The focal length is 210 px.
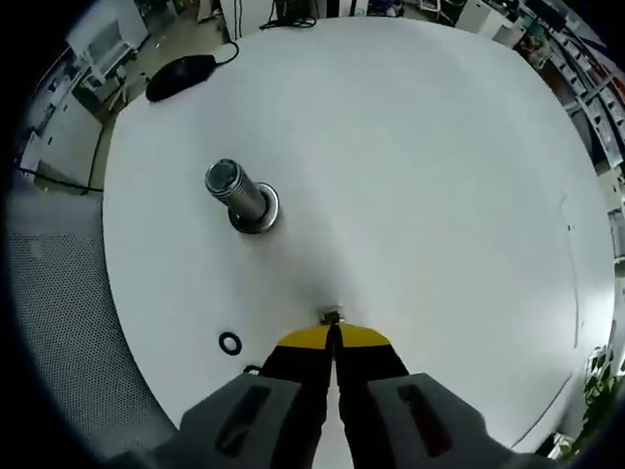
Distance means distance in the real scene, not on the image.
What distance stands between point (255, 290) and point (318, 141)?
0.423ft

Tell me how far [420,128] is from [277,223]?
0.161 meters

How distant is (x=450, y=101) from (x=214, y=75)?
294mm

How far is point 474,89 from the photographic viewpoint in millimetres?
180

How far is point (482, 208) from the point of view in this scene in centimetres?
15.1

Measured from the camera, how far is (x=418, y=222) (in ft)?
0.494

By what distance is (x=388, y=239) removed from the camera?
0.490 feet

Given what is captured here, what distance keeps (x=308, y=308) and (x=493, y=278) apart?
6.74 inches

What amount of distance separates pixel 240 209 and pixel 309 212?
0.057m

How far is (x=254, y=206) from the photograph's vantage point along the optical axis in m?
0.120

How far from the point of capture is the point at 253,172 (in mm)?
162

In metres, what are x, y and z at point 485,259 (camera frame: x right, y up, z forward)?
(0.156, -0.024, 0.143)

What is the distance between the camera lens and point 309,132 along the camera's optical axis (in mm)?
167

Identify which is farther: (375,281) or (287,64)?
(287,64)

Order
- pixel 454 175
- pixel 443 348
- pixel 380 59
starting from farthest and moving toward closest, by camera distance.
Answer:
pixel 380 59
pixel 454 175
pixel 443 348

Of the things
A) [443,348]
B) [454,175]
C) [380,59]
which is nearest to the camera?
[443,348]

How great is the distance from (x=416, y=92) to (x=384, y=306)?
0.223 m

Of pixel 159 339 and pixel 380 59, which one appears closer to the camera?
pixel 159 339

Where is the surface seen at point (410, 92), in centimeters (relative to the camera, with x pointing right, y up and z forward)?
(10.5, 15.6, 17.5)

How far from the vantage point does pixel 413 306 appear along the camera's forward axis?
0.140 metres

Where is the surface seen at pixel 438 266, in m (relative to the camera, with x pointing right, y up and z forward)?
(0.099, -0.026, 0.144)

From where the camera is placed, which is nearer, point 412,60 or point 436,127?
point 436,127

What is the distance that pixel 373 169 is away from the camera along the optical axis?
0.159 meters
